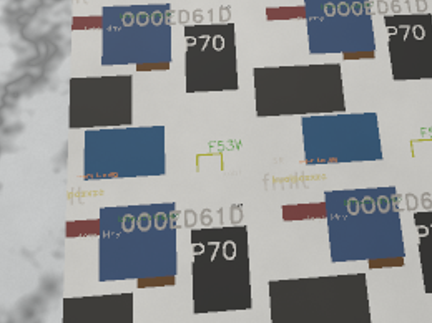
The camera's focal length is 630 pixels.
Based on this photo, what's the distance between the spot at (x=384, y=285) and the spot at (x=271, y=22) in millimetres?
127mm

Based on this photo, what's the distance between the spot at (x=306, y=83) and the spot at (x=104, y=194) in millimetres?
99mm

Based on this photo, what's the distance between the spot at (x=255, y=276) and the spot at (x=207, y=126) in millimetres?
67mm

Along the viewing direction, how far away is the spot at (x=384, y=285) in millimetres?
257mm

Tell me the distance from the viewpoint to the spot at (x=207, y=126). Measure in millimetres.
277mm

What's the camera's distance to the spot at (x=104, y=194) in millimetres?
272mm

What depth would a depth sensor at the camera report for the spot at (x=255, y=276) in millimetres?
261mm

